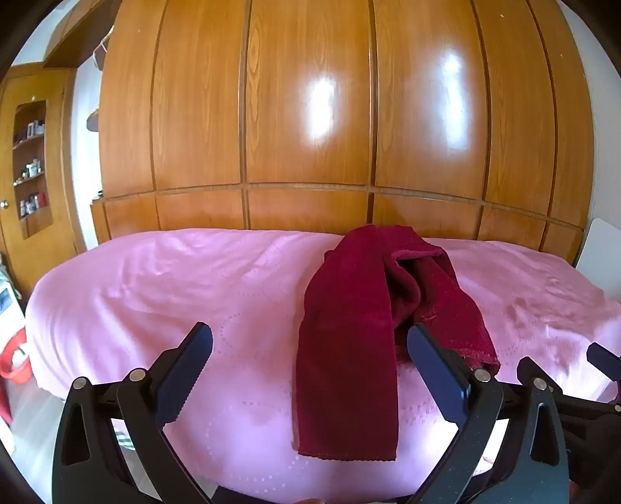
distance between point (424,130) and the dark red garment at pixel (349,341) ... 680mm
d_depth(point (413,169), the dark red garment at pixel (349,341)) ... 431mm
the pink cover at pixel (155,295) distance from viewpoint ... 364mm
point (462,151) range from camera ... 598mm
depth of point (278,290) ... 390mm
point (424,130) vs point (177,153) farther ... point (177,153)
